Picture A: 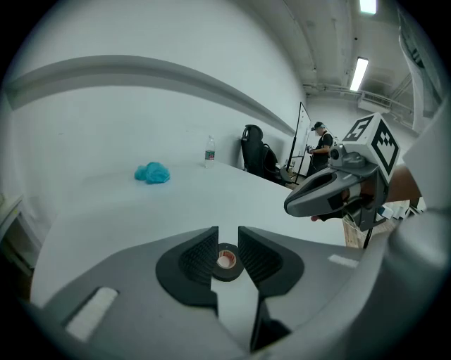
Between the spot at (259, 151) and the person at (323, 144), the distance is 156 cm.
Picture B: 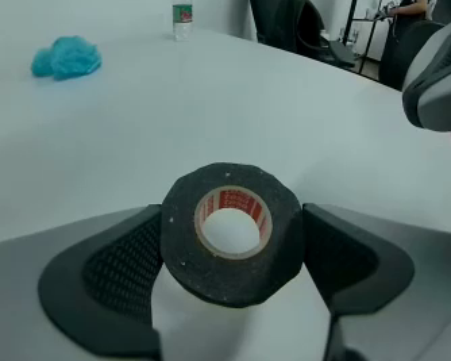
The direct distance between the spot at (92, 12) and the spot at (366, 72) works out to 329 cm.
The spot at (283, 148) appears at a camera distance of 25 cm.
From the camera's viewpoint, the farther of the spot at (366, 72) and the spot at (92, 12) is the spot at (366, 72).
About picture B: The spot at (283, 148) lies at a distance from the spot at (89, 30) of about 82 cm.
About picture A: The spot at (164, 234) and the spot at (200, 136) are 90 cm apart.
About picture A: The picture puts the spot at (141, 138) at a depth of 60 cm.
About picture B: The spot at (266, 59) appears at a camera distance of 46 cm.
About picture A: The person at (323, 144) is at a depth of 152 cm.
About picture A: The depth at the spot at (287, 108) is 174 cm.
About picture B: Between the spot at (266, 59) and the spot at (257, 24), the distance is 79 cm.
